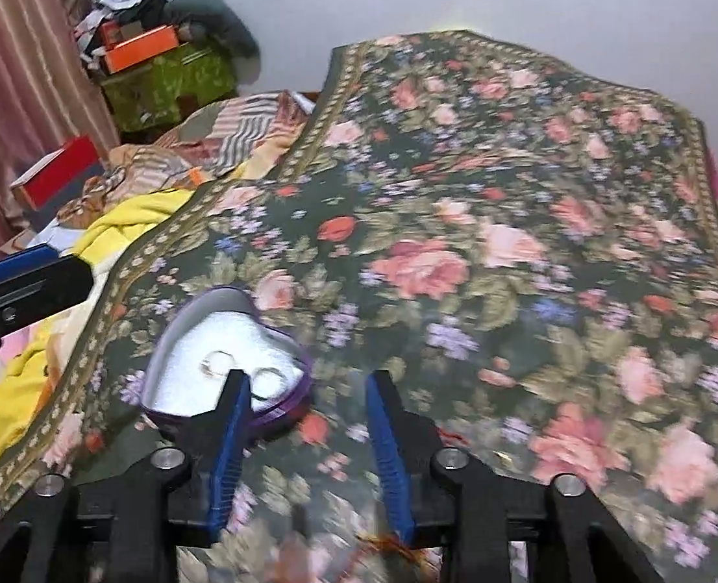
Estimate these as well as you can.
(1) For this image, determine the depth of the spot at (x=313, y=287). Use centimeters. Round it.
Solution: 28 centimeters.
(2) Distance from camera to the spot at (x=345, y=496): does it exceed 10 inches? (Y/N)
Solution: N.
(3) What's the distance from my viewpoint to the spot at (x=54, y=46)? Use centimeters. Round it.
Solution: 109 centimeters.
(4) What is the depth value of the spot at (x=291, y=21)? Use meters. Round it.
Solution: 1.35 meters.
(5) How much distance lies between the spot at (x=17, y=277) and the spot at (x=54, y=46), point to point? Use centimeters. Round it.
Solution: 184 centimeters.
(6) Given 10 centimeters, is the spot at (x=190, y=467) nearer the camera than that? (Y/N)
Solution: Y.
